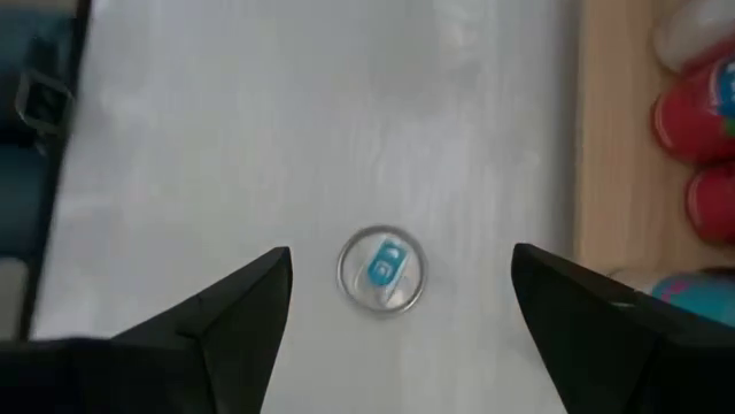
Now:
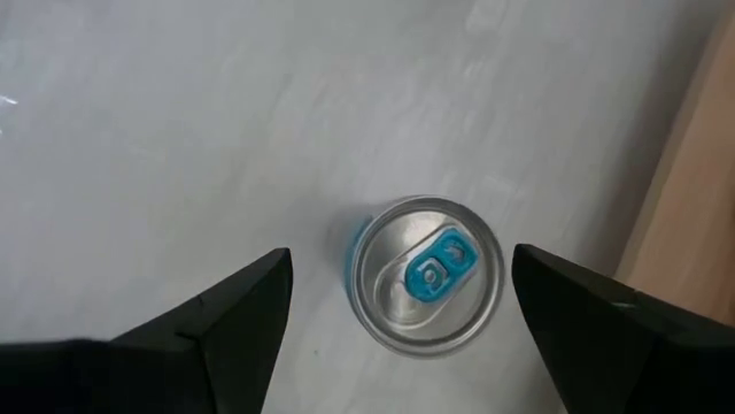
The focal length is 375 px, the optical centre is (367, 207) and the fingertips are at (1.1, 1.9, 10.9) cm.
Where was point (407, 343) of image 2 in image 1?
[382, 313]
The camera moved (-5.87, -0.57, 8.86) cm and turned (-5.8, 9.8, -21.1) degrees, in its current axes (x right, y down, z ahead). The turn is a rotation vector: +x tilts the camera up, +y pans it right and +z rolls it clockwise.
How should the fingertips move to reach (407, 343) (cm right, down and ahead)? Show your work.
Same point in image 1: (382, 313)
Lens distortion: small
With the camera's turn undone = (382, 313) rotated by (5.8, -9.8, 21.1) degrees = (287, 262)
Parallax in x = 287 - 407 = -120 px
Pixels from centre = 287 - 367 = -80 px
Depth = (focal length × move right - pixels from centre × move ahead) / parallax = (375 × (-5.87) - (-80) × 8.86) / (-120) = (-2201.25 - (-708.8)) / (-120) = -1492.45 / (-120) = 12.4 cm
Right of the camera = (x - centre x) × depth / focal length = (407 - 367) × 12.4 / 375 = 1.3 cm
Down from the camera = (y - centre y) × depth / focal length = (343 - 207) × 12.4 / 375 = 4.5 cm
Offset = (right, down, depth) - fingertips = (1.3, 4.5, 12.4) - (1.1, 1.9, 10.9) = (0.2, 2.6, 1.5) cm
Between the fingers? no
